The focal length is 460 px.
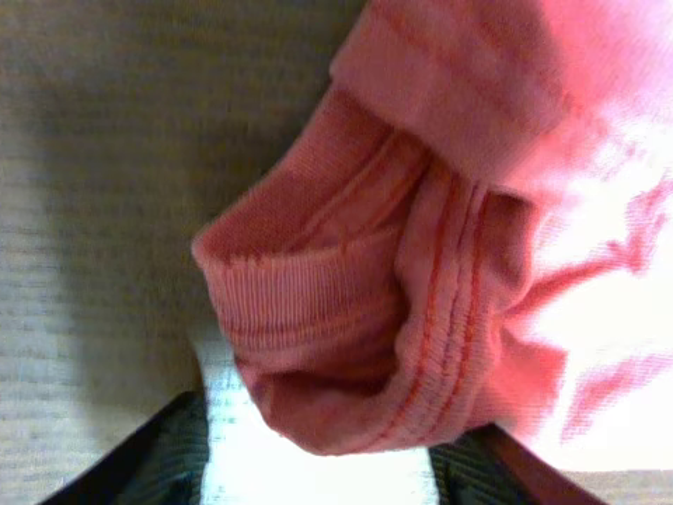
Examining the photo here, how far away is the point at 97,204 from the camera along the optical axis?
82 mm

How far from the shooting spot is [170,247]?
87mm

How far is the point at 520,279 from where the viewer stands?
8.0 cm

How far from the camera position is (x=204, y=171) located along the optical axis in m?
0.08

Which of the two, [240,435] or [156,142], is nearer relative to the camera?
[156,142]

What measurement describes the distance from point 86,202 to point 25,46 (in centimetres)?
2.7

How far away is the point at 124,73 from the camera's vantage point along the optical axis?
0.252 ft

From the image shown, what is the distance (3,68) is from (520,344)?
10.8 centimetres

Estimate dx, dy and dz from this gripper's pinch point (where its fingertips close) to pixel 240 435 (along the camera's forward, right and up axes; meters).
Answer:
(0.006, -0.017, -0.007)

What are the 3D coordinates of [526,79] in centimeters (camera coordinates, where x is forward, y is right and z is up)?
(7.1, 2.9, 2.7)

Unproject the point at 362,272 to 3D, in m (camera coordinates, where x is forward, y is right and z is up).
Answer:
(0.087, 0.005, -0.004)

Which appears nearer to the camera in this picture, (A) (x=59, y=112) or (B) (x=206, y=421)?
(A) (x=59, y=112)

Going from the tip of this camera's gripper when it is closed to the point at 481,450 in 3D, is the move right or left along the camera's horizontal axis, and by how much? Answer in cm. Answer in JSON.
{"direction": "right", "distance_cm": 2.7}

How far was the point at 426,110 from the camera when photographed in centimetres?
7.6

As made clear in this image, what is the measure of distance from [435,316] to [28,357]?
0.08 metres

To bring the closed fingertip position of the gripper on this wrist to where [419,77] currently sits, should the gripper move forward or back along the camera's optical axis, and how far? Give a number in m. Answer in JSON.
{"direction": "back", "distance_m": 0.020}

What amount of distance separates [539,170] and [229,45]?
0.06m

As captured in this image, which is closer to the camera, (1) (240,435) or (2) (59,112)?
(2) (59,112)

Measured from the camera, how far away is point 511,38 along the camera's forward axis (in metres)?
0.07

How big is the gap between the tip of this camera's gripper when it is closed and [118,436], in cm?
4.3

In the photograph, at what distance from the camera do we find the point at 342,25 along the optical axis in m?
0.08

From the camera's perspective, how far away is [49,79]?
0.07 m

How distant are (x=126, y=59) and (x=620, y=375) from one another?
0.12 meters

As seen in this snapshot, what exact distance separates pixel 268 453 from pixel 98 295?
0.05 metres

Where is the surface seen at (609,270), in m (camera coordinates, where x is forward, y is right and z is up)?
(0.095, 0.056, -0.004)
